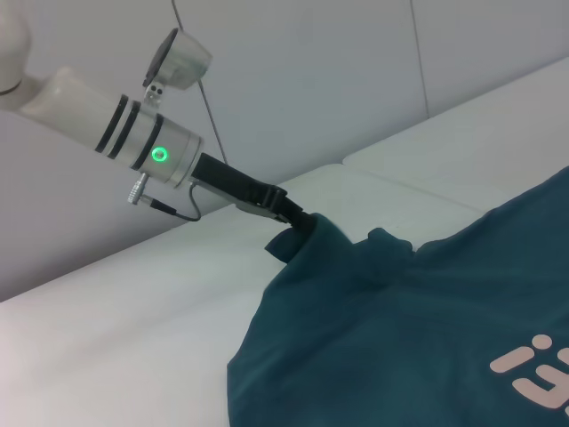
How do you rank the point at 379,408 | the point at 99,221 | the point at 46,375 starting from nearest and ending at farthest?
1. the point at 379,408
2. the point at 46,375
3. the point at 99,221

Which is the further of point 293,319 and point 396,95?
point 396,95

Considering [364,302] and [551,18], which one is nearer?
[364,302]

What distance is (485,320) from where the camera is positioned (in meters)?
0.444

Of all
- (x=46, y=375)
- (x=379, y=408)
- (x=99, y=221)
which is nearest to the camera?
(x=379, y=408)

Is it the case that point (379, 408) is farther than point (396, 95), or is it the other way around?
point (396, 95)

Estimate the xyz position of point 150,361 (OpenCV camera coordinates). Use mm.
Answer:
(-135, 139, 525)

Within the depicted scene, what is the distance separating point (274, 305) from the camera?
0.538m

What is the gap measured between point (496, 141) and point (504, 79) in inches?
13.07

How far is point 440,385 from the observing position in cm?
39.8

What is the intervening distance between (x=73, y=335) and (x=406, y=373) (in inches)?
15.29

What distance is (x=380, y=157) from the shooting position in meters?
0.869

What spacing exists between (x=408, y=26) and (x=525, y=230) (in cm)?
50.9

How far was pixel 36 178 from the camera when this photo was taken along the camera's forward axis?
2.461ft

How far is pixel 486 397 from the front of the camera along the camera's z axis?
0.376 m

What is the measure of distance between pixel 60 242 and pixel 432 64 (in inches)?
27.12

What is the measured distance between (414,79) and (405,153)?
185 mm

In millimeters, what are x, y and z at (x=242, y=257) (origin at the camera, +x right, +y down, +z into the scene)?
(-59, 49, 676)

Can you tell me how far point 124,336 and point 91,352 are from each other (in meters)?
0.036

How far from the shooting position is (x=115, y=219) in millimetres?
814

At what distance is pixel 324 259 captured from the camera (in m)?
0.551

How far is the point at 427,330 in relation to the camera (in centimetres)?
45.2

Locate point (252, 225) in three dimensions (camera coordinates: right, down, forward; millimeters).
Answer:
(-53, 10, 759)
